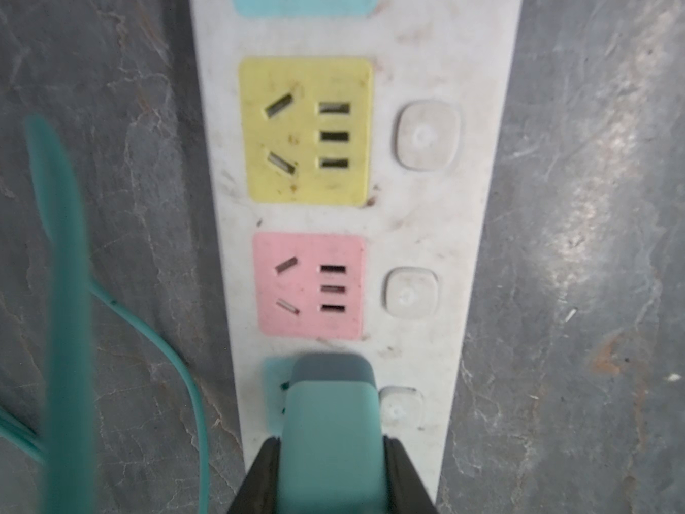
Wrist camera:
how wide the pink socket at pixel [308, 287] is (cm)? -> 3.3 cm.
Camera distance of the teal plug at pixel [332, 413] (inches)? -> 3.5 in.
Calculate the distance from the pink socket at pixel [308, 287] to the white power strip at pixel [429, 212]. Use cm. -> 4.1 cm.
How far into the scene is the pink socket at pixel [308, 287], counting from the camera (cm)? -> 10.5 cm.
